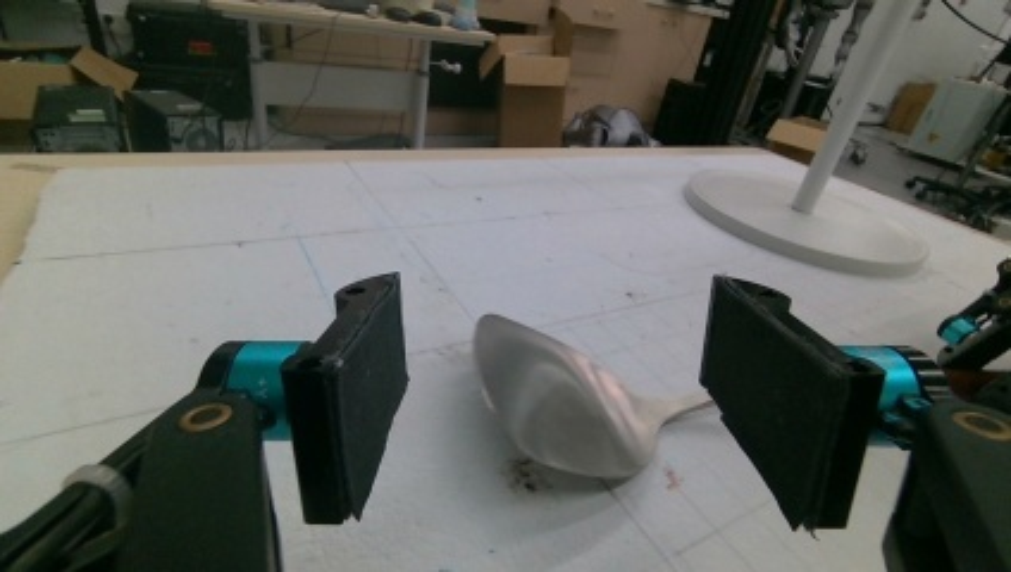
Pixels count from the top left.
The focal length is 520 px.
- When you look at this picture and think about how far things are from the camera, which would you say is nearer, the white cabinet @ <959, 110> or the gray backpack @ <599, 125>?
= gray backpack
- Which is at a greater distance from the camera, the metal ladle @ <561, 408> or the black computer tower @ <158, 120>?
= black computer tower
